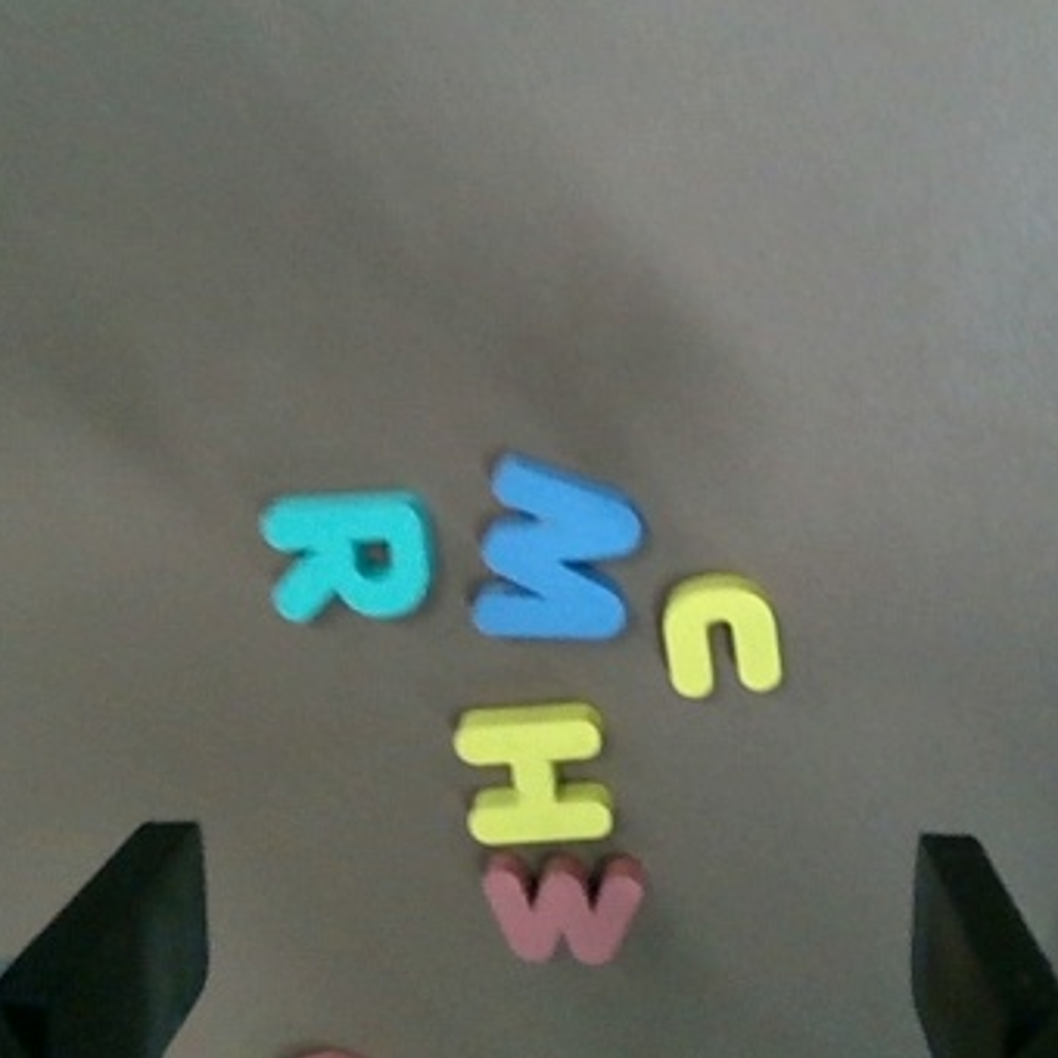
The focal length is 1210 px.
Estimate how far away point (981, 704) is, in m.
0.262
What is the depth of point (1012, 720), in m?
0.263
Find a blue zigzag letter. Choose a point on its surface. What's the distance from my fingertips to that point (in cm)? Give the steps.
Where the fingertips would meet: at (562, 892), depth ≈ 16.4 cm
Blue zigzag letter: at (583, 518), depth ≈ 24.7 cm
Forward = object depth - fingertip depth = 24.7 - 16.4 = 8.3 cm
Right of the fingertips ≈ -0.1 cm
Down from the fingertips ≈ -4.6 cm
Total distance = √(forward² + right² + down²) = √(8.3² + (-0.1)² + (-4.6)²) = 9.5 cm
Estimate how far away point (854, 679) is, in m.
0.262
